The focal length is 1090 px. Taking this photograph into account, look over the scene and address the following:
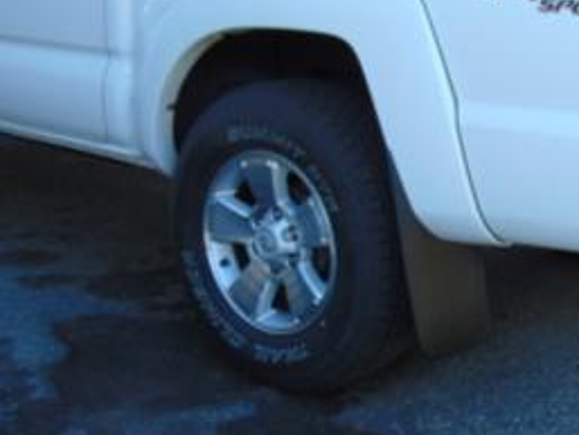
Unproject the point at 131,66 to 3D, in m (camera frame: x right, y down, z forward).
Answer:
(-0.51, -0.49, 3.59)

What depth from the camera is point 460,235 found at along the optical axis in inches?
110

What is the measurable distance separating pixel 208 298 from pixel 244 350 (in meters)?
0.22

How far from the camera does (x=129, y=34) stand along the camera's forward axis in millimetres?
3564

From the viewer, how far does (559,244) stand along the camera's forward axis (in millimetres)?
2641

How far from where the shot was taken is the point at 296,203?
322 centimetres

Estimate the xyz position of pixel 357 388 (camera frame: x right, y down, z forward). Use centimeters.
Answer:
(21, 53, 336)

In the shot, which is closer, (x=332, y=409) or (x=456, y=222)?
(x=456, y=222)

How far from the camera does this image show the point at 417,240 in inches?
115

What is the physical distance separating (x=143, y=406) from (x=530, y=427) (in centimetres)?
114

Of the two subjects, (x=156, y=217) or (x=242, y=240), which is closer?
(x=242, y=240)

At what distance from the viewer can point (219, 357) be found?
3.51 metres

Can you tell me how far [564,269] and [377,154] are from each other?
5.70 feet

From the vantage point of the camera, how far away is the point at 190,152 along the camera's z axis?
3377 millimetres

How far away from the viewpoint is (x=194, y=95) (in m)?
3.56

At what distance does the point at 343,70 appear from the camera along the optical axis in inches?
126

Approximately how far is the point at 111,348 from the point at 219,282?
526mm

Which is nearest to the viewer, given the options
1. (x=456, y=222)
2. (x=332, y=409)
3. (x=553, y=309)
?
(x=456, y=222)

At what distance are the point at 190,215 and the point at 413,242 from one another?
33.3 inches

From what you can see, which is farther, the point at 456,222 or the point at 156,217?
the point at 156,217

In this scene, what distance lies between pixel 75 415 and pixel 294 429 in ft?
2.09

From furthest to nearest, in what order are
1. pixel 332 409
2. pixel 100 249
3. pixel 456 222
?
pixel 100 249
pixel 332 409
pixel 456 222

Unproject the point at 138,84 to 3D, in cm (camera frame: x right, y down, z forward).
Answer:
(-49, -43, 356)
